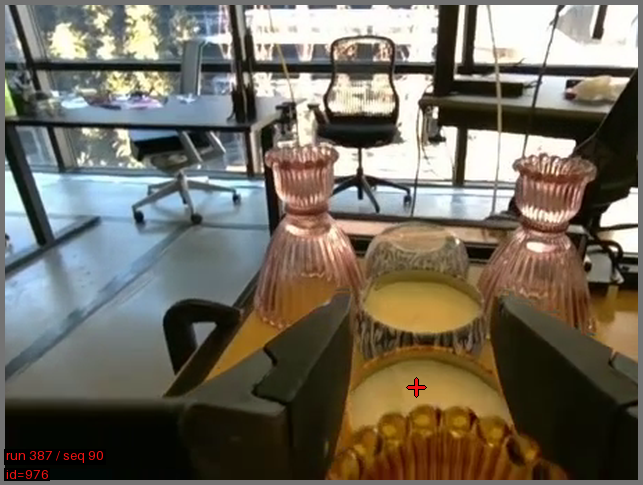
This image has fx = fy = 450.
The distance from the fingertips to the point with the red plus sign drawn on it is 6.4cm.
